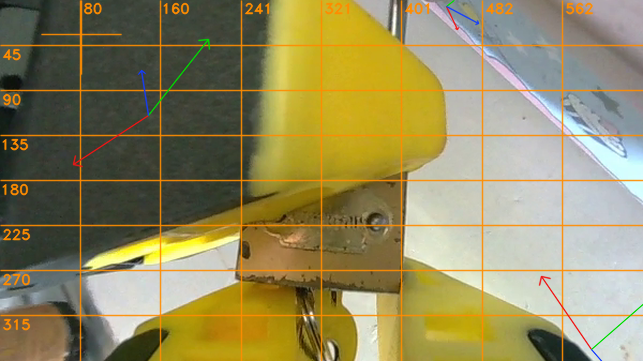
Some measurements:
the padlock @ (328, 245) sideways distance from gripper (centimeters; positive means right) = -0.3
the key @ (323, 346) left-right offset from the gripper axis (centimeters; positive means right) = -0.5
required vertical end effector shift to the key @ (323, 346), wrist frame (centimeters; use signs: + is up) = -0.3
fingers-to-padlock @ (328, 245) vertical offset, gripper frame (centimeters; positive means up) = +2.1
